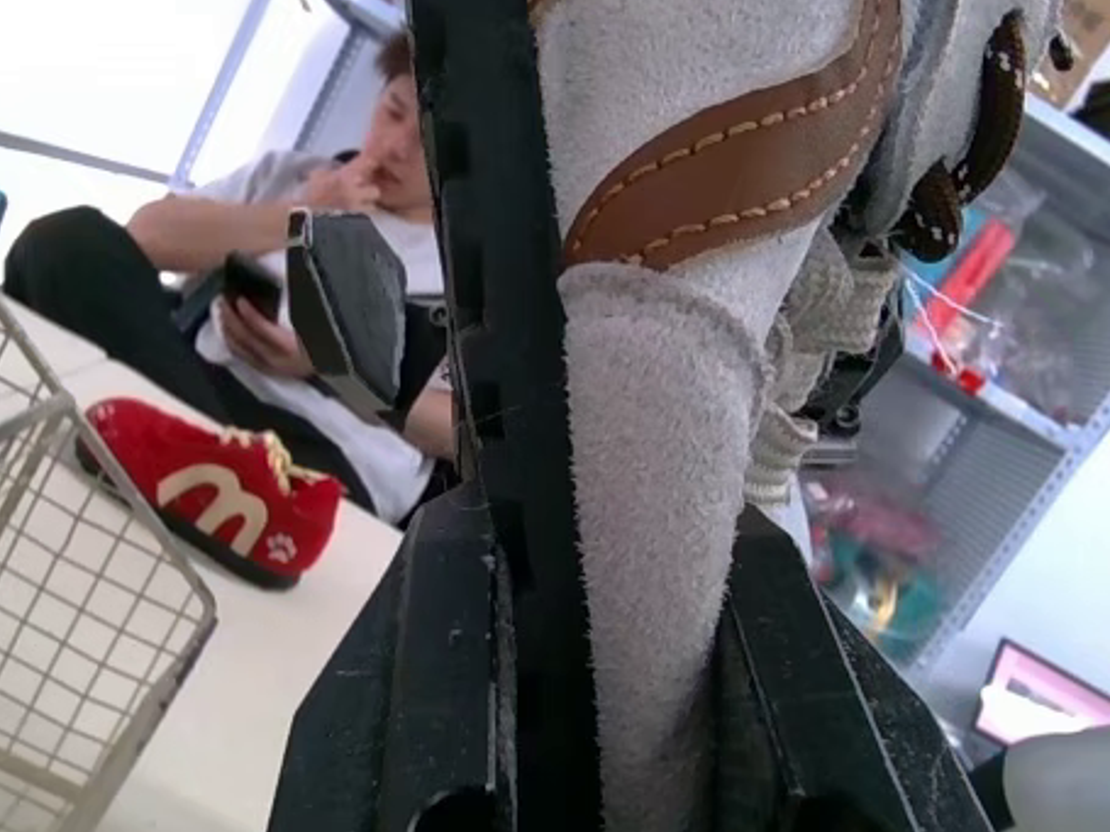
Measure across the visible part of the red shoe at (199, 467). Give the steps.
Real span ≈ 14.9 cm
Edge pixels: (101, 402), (323, 550)
Span in pixels = √((323 - 101)² + (550 - 402)²) = 267 px
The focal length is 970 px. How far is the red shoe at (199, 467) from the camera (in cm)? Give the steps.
Depth = focal length · real span / span in pixels = 970 · 14.9 / 267 = 54.1 cm
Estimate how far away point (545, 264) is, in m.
0.080
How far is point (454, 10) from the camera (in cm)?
8.5
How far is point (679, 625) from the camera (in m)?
0.066
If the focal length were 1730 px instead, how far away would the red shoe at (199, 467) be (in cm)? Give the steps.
Depth = focal length · real span / span in pixels = 1730 · 14.9 / 267 = 96.5 cm
